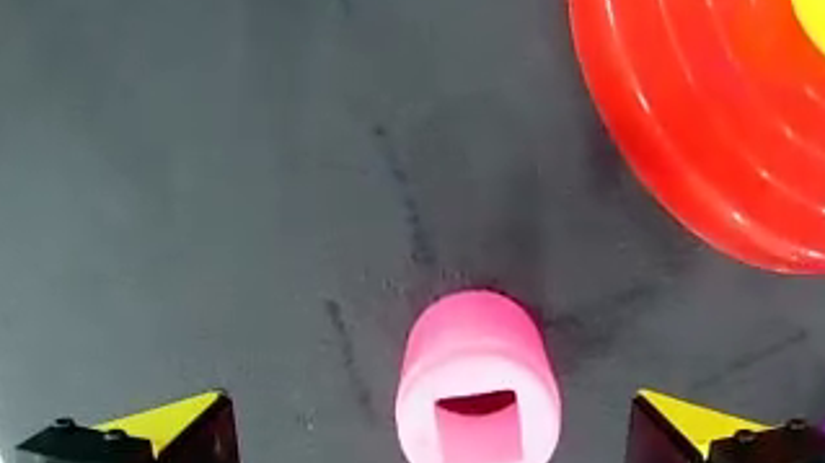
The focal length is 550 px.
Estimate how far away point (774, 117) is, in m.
0.129
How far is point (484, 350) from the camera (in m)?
0.107
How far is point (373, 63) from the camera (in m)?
0.155
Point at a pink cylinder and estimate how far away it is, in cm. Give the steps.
Pixel: (477, 402)
Edges: (399, 393), (557, 393)
Apparent size = 557 - 399 = 158 px
Actual size ≈ 3.1 cm
Depth = focal length × actual size / apparent size = 550 × 3.1 / 158 = 10.8 cm
